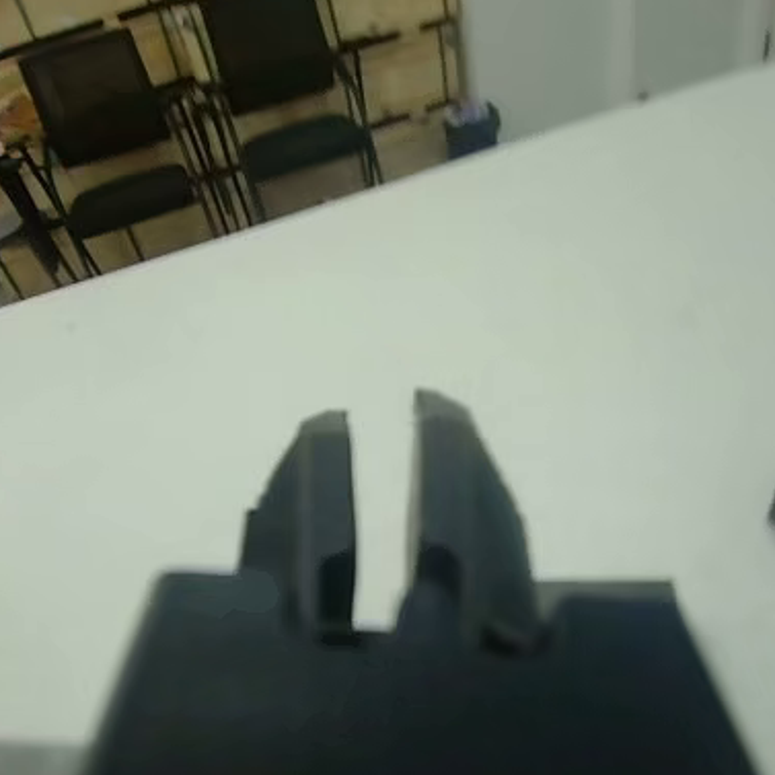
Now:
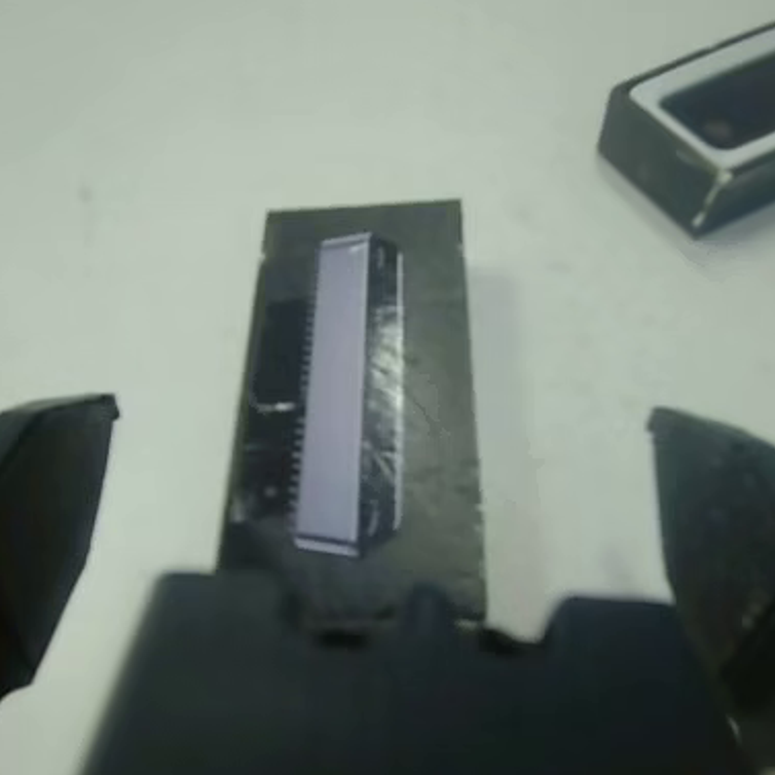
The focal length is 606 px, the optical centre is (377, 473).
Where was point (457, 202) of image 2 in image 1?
[672, 582]
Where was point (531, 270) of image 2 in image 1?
[733, 625]
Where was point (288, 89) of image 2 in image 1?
[503, 460]
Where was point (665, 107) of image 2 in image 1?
out of view
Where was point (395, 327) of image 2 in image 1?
hidden
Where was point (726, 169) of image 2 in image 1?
out of view
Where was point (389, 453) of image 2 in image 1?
out of view
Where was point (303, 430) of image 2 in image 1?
out of view
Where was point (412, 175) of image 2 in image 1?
[614, 535]
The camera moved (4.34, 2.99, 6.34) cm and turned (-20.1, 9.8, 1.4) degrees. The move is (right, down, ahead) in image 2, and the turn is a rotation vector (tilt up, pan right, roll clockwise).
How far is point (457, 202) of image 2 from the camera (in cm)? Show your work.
Match in image 1: (672, 582)
Lens distortion: small
With the camera's turn undone = (672, 582) rotated by (20.1, -9.8, -1.4) degrees = (552, 361)
Shift in y = 361 - 202 = 159 px
Pixels from centre = 361 - 473 = -112 px
Depth = (focal length · move down - pixels from centre · move ahead) / shift = (606 · 2.99 - (-112) · 6.34) / 159 = (1811.94 - (-710.08)) / 159 = 2522.02 / 159 = 15.9 cm
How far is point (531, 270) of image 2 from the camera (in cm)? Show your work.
Match in image 1: (733, 625)
Lens distortion: small
With the camera's turn undone = (733, 625) rotated by (20.1, -9.8, -1.4) degrees = (600, 399)
Shift in y = 399 - 270 = 129 px
Pixels from centre = 399 - 473 = -74 px
Depth = (focal length · move down - pixels from centre · move ahead) / shift = (606 · 2.99 - (-74) · 6.34) / 129 = (1811.94 - (-469.16)) / 129 = 2281.1 / 129 = 17.7 cm
